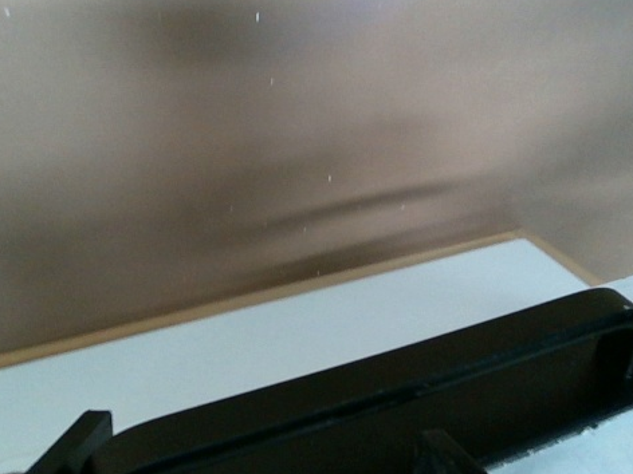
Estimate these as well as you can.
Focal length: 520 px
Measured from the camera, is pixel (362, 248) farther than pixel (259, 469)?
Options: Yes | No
Yes
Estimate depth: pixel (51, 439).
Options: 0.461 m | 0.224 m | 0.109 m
0.224 m
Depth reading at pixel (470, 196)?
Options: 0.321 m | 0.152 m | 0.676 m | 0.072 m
0.321 m
